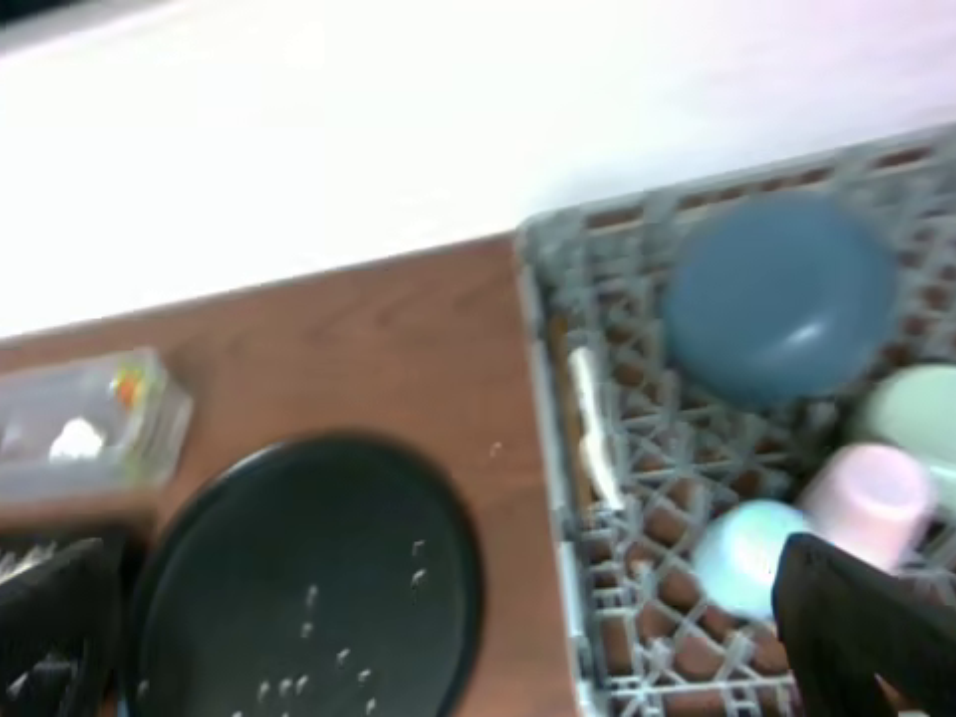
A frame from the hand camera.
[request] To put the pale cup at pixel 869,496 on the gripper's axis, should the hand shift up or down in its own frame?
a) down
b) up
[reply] a) down
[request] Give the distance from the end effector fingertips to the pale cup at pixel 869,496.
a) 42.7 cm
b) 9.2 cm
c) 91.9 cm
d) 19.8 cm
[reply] a) 42.7 cm
